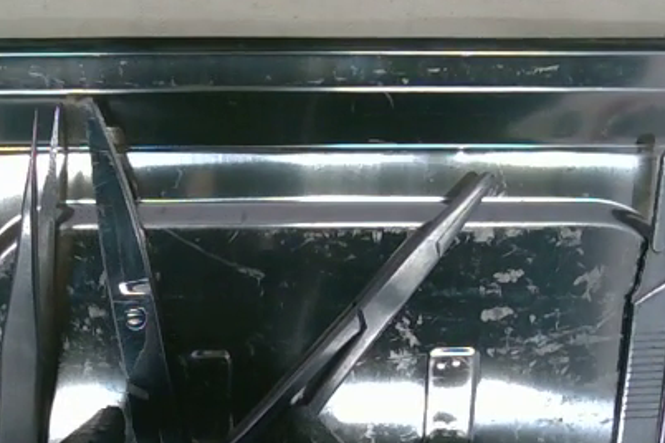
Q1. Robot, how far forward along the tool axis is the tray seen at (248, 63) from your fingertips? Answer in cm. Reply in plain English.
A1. Roughly 5.0cm.

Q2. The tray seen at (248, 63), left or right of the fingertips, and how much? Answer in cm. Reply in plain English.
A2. About 1.0cm right.

